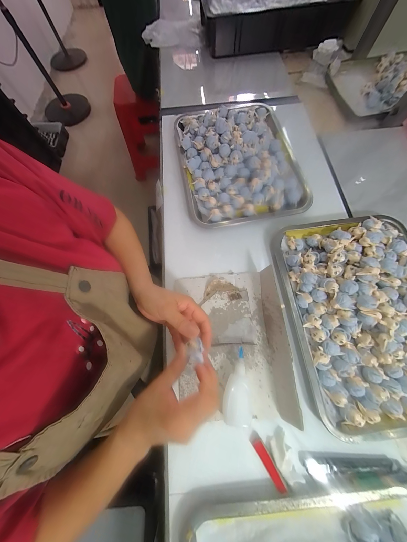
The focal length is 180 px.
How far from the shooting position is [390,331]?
0.908 feet

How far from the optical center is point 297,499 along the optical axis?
0.239m

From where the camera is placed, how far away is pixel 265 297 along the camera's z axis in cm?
32.3

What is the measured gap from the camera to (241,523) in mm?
245

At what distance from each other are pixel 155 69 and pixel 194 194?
75.4cm

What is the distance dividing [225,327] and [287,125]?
652 mm

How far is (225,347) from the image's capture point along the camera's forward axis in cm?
31.3

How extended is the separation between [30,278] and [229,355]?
286 mm

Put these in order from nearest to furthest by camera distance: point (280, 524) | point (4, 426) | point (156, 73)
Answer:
1. point (4, 426)
2. point (280, 524)
3. point (156, 73)

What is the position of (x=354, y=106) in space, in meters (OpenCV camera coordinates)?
(0.427, -0.464, 0.510)

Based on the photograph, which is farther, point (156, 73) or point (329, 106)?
point (156, 73)

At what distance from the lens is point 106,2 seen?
0.699 m

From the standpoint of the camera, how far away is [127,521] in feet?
1.529

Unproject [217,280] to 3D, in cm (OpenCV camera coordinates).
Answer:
(2.6, 1.9, 34.6)

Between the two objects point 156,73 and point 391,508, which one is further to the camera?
point 156,73

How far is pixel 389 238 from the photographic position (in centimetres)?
33.2

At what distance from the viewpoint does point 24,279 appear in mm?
166

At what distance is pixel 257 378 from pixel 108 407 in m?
0.221

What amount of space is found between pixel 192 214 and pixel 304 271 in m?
0.257

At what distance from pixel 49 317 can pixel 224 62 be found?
112.8 cm

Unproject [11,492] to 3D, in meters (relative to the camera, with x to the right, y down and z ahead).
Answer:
(-0.171, 0.198, 0.161)

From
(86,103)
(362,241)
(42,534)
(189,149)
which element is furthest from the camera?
(86,103)

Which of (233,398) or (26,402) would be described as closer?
(26,402)
